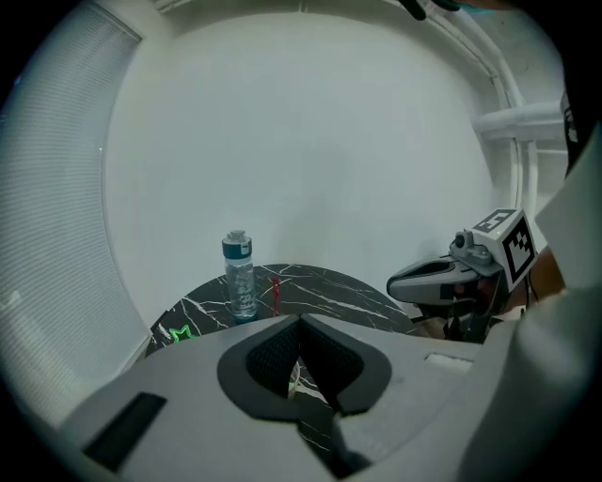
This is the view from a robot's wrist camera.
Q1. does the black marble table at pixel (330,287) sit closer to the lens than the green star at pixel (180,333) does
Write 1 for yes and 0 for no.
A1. 0

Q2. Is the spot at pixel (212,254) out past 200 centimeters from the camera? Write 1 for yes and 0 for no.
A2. 0

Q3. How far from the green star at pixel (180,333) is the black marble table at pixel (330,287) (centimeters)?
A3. A string stretched from the black marble table at pixel (330,287) to the green star at pixel (180,333) would measure 54.2 centimeters.

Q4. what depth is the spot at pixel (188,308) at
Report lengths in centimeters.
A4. In camera coordinates, the spot at pixel (188,308) has a depth of 37.1 centimeters.

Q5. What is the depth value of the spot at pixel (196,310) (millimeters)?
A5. Measured from the camera, the spot at pixel (196,310) is 371 millimeters away.

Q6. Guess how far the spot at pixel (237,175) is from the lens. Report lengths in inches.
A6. The spot at pixel (237,175) is at a depth of 26.5 inches.

